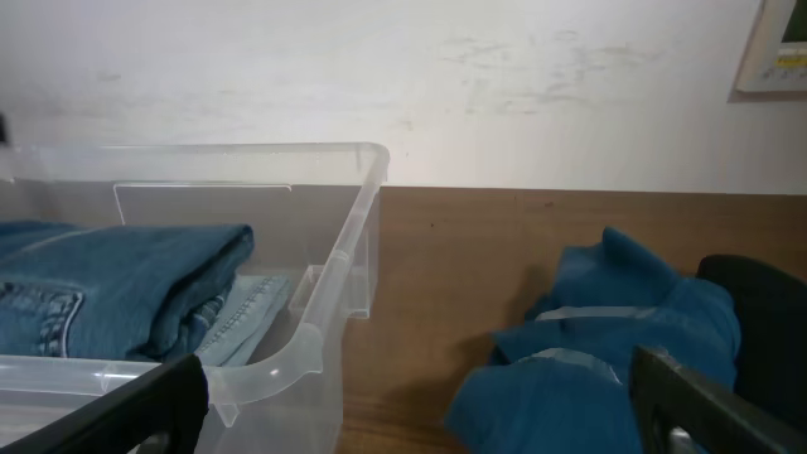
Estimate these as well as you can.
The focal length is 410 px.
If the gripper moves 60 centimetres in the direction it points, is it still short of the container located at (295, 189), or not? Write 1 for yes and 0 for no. 0
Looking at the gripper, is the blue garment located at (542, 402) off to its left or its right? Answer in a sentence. To grasp the blue garment located at (542, 402), the jaws have to slide right.
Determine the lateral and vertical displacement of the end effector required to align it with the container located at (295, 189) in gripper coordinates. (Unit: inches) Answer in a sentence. In gripper coordinates, pointing the fingers straight at the container located at (295, 189) calls for a shift of 4.0 inches to the left and 2.4 inches down.
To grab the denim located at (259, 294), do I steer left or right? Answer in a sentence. In this image, the denim located at (259, 294) sits on the gripper's left.
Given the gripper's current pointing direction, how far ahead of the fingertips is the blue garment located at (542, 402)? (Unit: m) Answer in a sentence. The forward distance from the fingertips along the tool axis to the blue garment located at (542, 402) is 0.073 metres.
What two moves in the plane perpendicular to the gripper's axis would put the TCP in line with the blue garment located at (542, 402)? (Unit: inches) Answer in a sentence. Aligning the claw with the blue garment located at (542, 402) in the gripper frame takes 2.7 inches to the right and 3.5 inches down.
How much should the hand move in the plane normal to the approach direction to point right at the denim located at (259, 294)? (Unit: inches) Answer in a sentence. In the end effector's frame, pointing the fingers straight at the denim located at (259, 294) calls for a shift of 4.2 inches to the left and 4.0 inches down.
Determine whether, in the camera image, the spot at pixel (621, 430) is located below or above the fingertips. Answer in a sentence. In the camera image, the spot at pixel (621, 430) is below the fingertips.
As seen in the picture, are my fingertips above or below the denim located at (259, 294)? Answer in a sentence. In the picture, the fingertips are below the denim located at (259, 294).
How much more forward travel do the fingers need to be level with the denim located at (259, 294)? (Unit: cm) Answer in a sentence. In the gripper's forward direction, the gap from the tips to the denim located at (259, 294) measures 18.3 centimetres.
